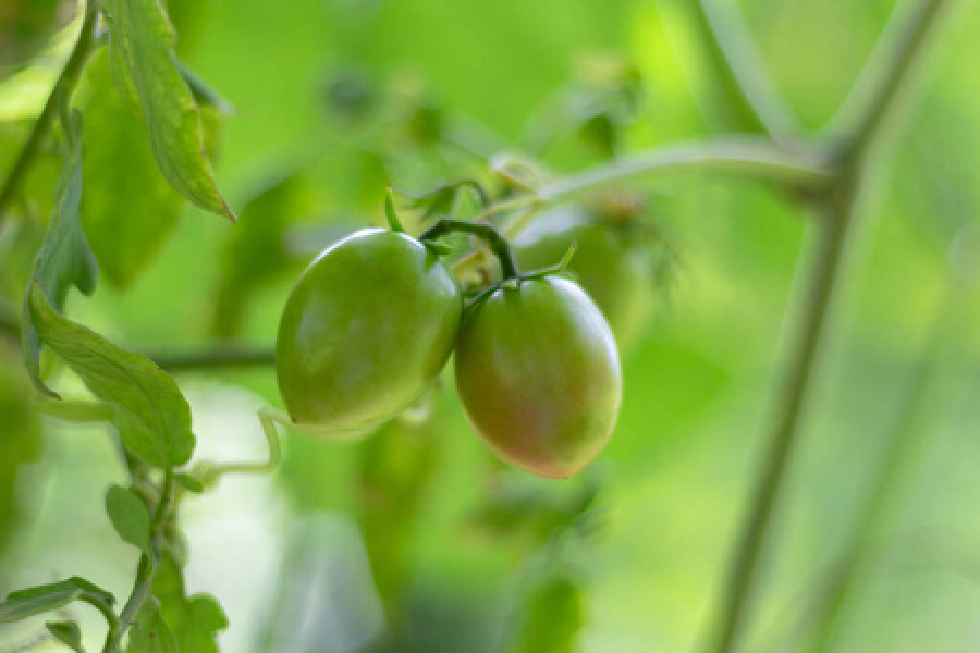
the tomato cluster depth (inches) = 14
lens-to-green tomato located at [539, 375] distance (inches) = 14
the tomato plant leaf located at [62, 249] z-depth (inches) = 14
the tomato stem located at [480, 233] distance from viewpoint (inches) = 15
the surface at [506, 368] range from camera (inches) = 14
camera-to-surface at [523, 220] distance (inches) = 18
